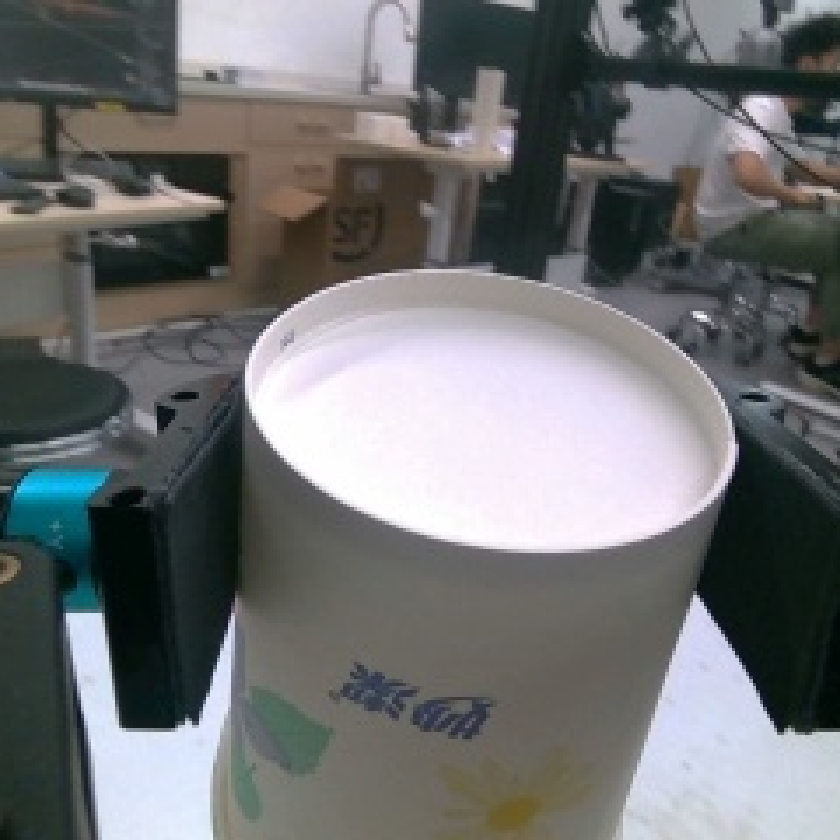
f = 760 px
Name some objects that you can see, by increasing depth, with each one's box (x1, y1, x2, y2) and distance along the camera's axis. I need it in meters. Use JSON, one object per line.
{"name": "black computer mouse", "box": [52, 182, 94, 206], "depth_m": 1.476}
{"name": "cardboard box", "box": [262, 158, 430, 304], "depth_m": 2.720}
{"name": "office chair", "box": [644, 168, 812, 368], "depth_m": 3.669}

